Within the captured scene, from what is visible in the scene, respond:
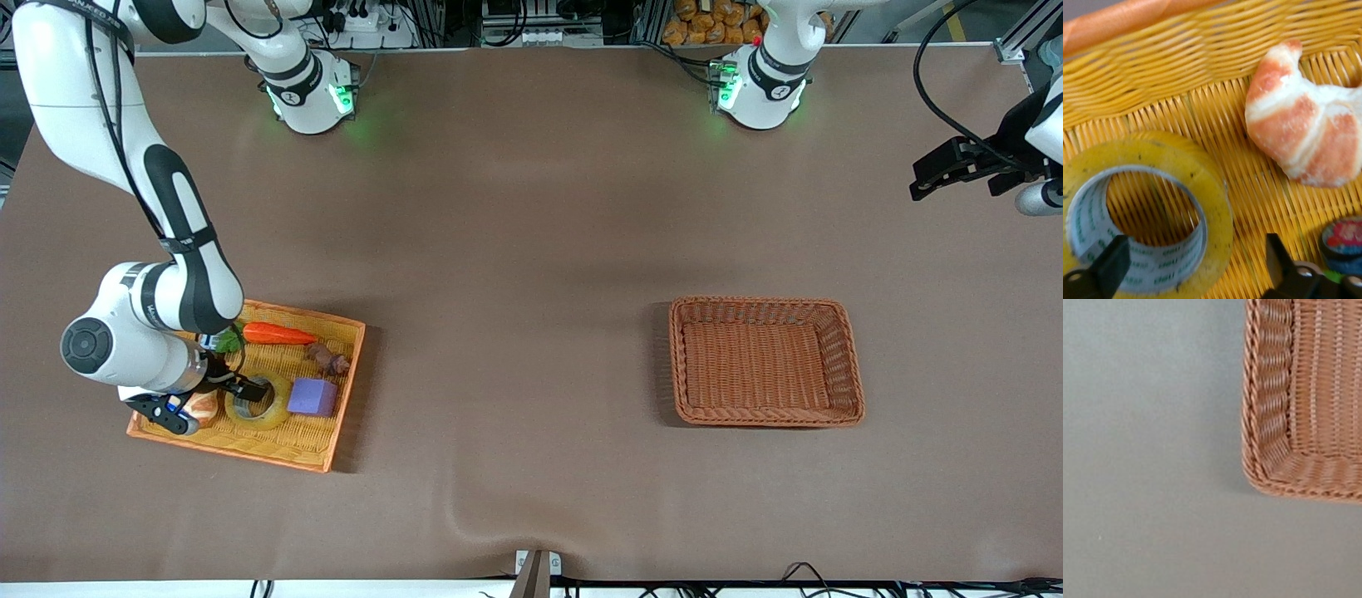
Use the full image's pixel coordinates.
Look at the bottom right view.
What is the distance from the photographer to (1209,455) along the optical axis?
0.633m

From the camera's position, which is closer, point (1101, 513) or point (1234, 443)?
point (1234, 443)

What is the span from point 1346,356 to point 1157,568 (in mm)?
306

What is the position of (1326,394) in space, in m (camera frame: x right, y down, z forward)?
(0.116, -0.055, 0.594)

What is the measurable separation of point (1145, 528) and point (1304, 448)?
19.5 cm

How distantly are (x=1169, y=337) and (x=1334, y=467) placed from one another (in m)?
0.214

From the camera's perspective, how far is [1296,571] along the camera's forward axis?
622 millimetres

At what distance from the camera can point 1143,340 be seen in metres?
0.637

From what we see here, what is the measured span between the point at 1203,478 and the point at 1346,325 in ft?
0.710

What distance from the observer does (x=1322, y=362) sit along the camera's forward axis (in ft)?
1.941

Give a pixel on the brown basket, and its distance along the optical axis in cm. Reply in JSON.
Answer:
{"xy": [1272, 463], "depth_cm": 57.9}

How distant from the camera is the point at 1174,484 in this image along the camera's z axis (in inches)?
25.37

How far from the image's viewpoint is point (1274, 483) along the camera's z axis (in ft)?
1.837

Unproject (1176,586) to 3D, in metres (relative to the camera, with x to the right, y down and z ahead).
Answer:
(-0.040, 0.154, 0.656)

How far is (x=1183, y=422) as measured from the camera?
2.086 ft

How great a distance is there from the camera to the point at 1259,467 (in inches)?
22.12
